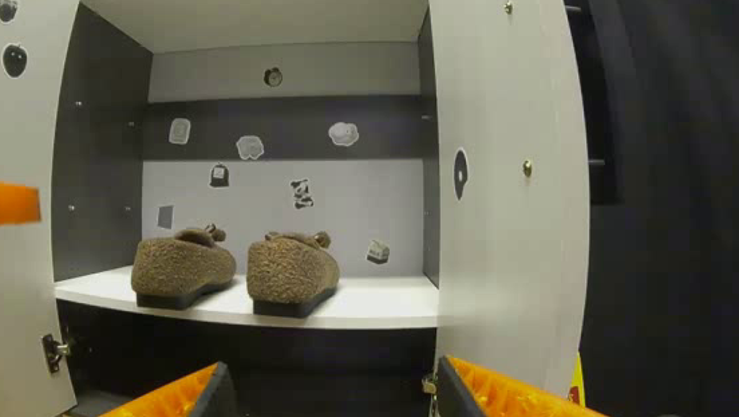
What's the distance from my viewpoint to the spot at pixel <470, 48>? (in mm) 300 millimeters.
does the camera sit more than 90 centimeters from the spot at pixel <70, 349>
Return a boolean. False
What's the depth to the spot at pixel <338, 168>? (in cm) 74.6 centimeters.
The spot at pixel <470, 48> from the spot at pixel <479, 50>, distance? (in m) 0.026 meters.
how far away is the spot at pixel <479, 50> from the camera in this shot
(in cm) 27.7 centimeters.
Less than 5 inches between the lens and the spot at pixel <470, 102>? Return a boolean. False
